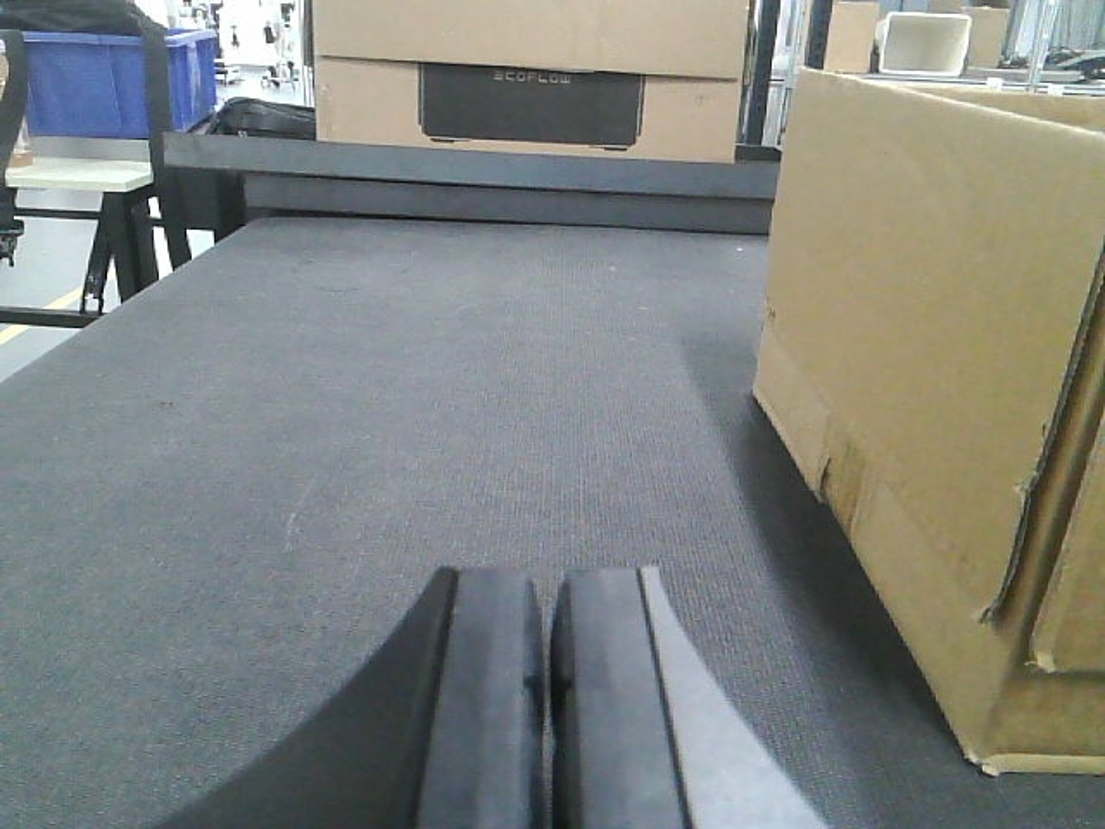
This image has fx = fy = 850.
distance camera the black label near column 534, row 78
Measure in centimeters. 91.1 cm.
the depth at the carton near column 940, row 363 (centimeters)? 29.5 cm.
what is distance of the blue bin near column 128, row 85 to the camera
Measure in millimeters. 1320 mm.
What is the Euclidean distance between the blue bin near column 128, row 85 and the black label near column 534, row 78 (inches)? 29.8 in.
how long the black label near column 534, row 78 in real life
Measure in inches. 9.3 in.
